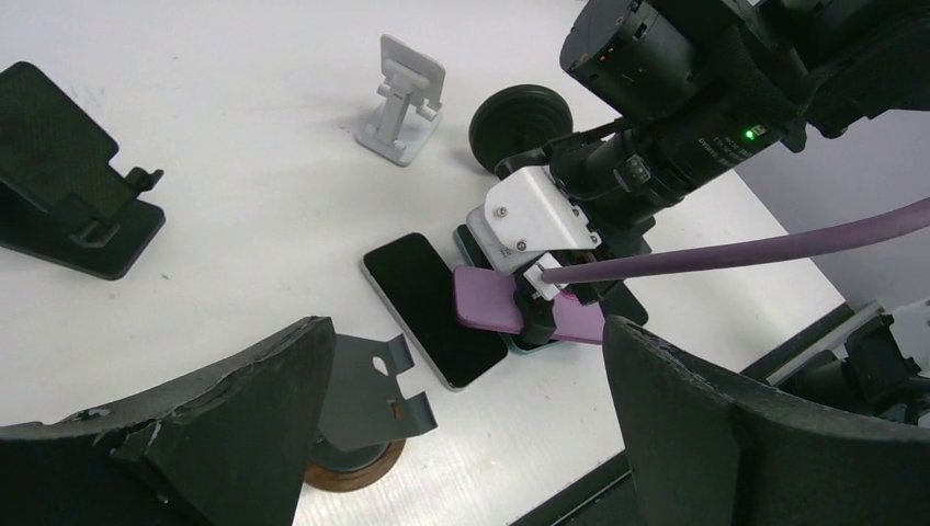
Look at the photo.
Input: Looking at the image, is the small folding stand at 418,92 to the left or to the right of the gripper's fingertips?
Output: Left
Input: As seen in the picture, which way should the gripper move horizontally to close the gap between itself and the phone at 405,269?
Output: Left
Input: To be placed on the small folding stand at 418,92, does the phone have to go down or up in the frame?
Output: Up
